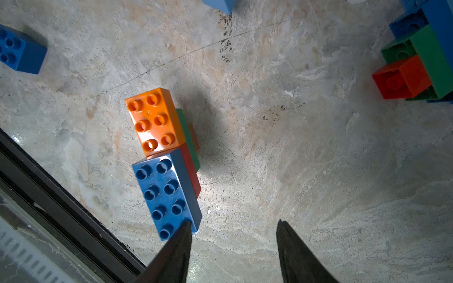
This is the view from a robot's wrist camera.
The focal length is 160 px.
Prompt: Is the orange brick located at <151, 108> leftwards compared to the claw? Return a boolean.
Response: True

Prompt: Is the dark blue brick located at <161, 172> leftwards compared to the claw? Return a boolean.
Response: True

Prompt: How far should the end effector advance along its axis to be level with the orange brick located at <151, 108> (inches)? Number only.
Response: 2.5

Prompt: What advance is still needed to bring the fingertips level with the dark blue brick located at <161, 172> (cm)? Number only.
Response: 3.0

